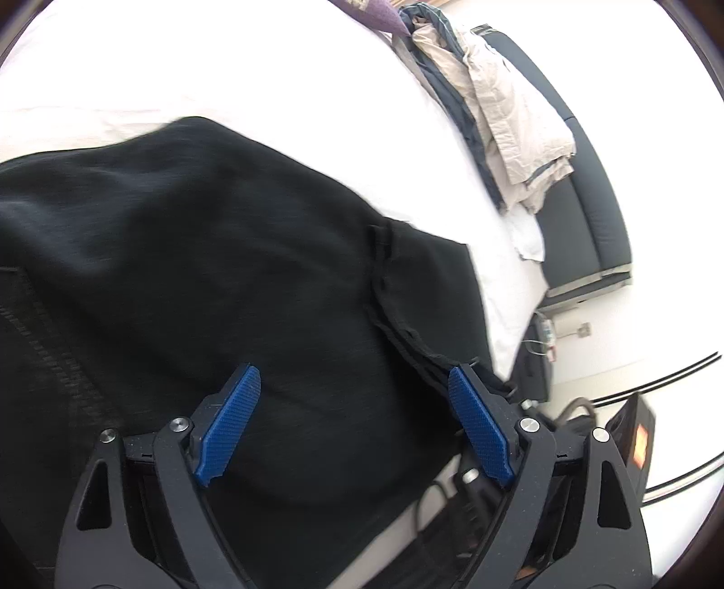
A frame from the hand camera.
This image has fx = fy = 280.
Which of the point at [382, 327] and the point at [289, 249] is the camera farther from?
point at [382, 327]
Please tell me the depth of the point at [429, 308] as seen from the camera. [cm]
22.2
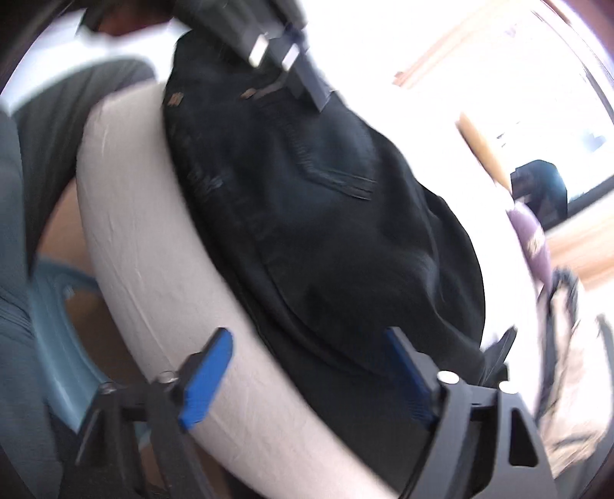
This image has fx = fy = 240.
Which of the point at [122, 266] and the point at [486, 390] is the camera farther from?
point at [122, 266]
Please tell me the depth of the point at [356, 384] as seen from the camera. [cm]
13.4
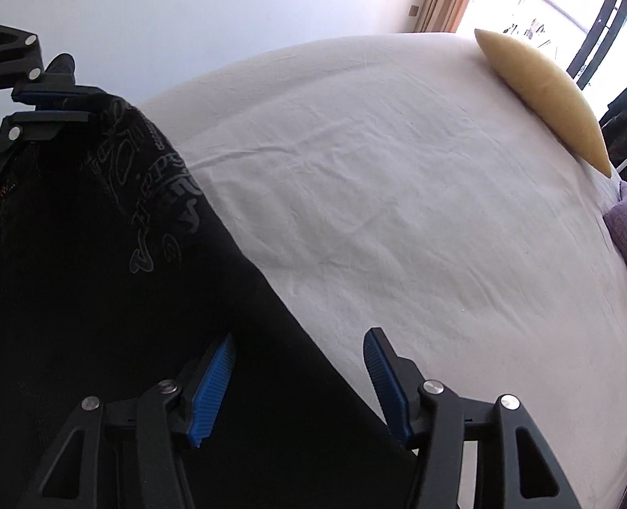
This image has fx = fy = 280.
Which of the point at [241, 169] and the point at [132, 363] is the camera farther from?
point at [241, 169]
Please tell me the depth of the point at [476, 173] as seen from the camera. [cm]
29.0
